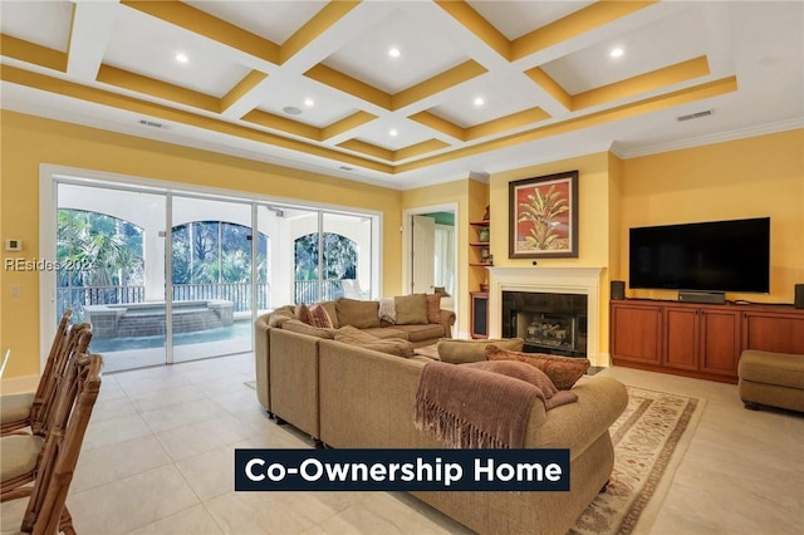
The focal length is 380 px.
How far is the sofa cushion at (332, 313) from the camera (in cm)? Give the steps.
Edges: (324, 301), (339, 327)
Actual span ≈ 37.9 cm
Span in pixels = √((339 - 324)² + (327 - 301)²) = 30 px
Depth = focal length · actual span / span in pixels = 380 · 37.9 / 30 = 480.1 cm
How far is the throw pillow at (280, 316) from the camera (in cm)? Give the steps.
Edges: (268, 325), (294, 305)
Actual span ≈ 30.2 cm
Span in pixels = √((294 - 268)² + (325 - 305)²) = 33 px
Depth = focal length · actual span / span in pixels = 380 · 30.2 / 33 = 347.8 cm
